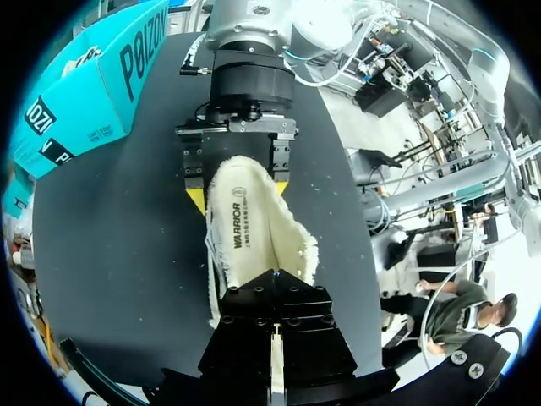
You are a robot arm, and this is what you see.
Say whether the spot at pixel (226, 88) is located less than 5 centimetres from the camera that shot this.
No.
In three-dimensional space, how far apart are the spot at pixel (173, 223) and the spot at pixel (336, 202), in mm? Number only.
256
